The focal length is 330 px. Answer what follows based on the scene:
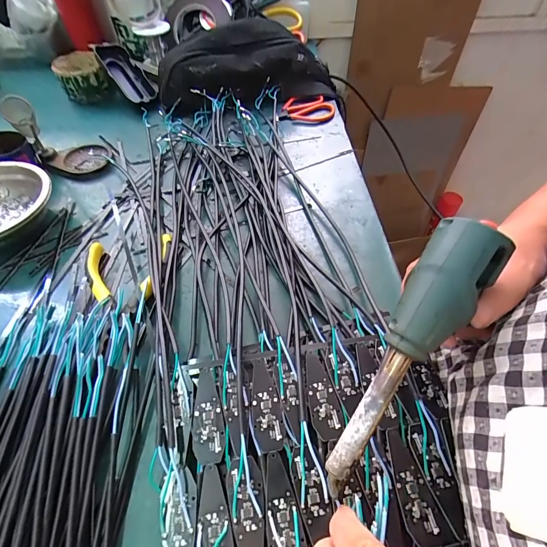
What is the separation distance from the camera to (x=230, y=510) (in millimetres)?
212

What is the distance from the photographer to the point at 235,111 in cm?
51.8

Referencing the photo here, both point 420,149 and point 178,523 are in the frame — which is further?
point 420,149

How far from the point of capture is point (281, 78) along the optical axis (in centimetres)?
51.4

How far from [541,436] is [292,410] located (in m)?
0.148

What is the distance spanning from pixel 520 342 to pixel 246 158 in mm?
379

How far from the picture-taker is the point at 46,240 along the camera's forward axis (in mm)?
371

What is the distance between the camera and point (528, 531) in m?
0.146

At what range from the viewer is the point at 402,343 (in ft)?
0.625

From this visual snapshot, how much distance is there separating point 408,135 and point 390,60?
0.171m

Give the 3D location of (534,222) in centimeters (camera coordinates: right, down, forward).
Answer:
(20.4, -4.0, 25.5)

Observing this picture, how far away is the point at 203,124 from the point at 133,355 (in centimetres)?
37.8

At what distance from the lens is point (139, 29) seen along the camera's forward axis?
565mm

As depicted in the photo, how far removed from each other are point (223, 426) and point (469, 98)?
86.1 cm

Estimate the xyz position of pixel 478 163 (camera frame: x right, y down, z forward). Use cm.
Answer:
(57.7, -30.8, 91.9)

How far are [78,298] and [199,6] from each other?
1.745ft

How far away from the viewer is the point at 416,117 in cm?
76.4

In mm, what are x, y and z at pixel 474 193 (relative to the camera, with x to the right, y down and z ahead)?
(610, -242, 993)

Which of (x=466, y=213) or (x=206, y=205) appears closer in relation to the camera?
(x=206, y=205)

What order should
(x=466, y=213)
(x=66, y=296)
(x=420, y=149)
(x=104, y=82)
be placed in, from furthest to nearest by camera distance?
1. (x=466, y=213)
2. (x=420, y=149)
3. (x=104, y=82)
4. (x=66, y=296)

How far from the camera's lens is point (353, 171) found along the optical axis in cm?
44.7

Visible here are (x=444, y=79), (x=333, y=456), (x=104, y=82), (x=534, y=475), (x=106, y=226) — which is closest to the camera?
(x=534, y=475)

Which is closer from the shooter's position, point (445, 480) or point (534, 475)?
point (534, 475)
